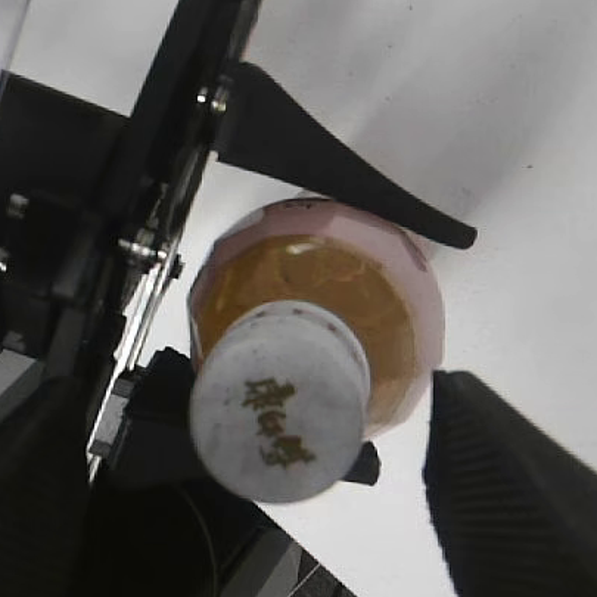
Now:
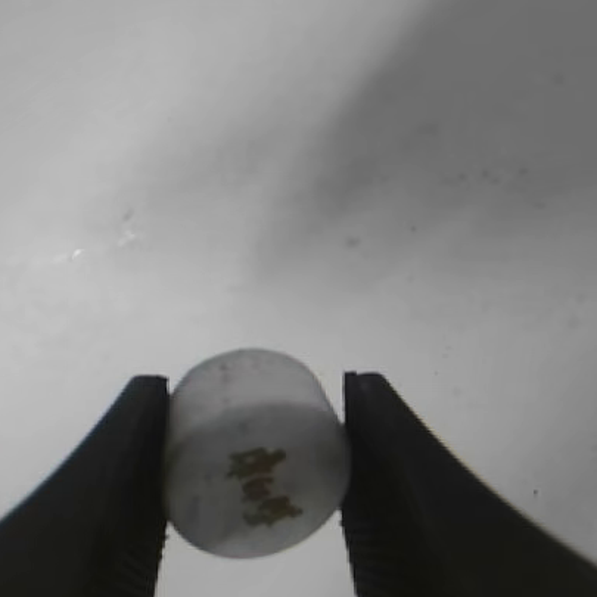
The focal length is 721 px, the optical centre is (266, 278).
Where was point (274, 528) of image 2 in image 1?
moved
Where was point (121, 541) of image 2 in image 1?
on the gripper
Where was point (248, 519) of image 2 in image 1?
moved
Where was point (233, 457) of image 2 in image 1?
moved
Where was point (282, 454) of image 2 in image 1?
moved
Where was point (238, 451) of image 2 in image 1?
moved
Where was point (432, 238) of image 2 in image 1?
out of view
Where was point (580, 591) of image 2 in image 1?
on the gripper
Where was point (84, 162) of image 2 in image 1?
out of view
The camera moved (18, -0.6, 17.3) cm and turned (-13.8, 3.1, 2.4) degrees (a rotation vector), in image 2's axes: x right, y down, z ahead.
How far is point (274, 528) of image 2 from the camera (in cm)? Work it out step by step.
Match in image 1: it moved, so can't triangulate
Depth by eye ≈ 11.0 cm
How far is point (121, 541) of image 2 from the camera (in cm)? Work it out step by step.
Match in image 1: it moves with the camera, so can't triangulate
Depth by eye ≈ 8.2 cm
